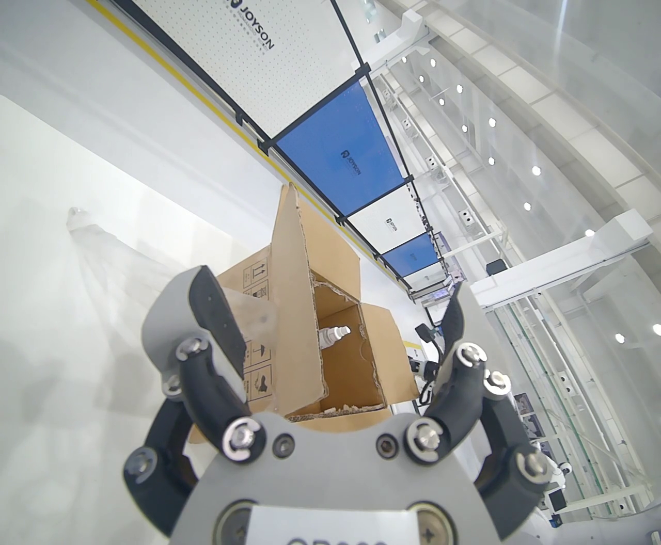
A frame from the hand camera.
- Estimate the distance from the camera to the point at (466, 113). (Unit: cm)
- 628 cm
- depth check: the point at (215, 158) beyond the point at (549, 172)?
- no
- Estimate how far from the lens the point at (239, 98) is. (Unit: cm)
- 193 cm
